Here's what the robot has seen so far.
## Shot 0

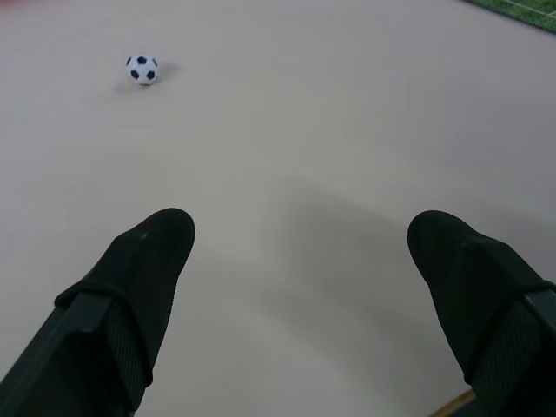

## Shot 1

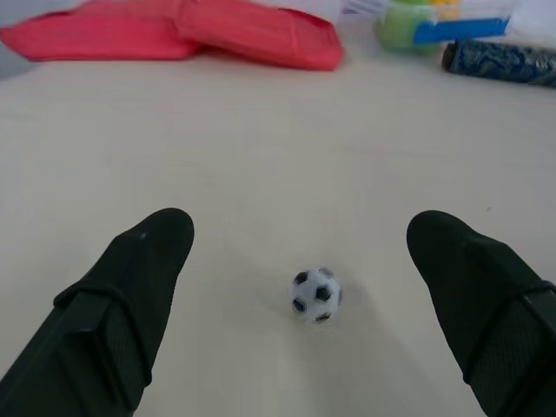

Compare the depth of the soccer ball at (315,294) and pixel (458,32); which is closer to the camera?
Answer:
Closer: the soccer ball at (315,294)
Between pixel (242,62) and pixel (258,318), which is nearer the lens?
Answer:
The nearer one is pixel (258,318).
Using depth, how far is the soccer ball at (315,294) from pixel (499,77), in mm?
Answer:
roughly 415 mm
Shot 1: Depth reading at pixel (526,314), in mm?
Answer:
Estimated at 60 mm.
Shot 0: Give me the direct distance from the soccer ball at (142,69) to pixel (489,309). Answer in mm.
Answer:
292 mm
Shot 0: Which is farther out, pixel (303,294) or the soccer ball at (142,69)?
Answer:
The soccer ball at (142,69), I'd say.
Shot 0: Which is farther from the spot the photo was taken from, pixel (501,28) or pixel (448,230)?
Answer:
Pixel (501,28) sits farther back.
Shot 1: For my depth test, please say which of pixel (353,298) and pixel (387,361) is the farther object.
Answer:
Pixel (353,298) sits farther back.
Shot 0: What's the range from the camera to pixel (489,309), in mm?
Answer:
It's about 68 mm away.
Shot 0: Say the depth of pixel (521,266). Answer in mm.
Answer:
Looks like 67 mm.
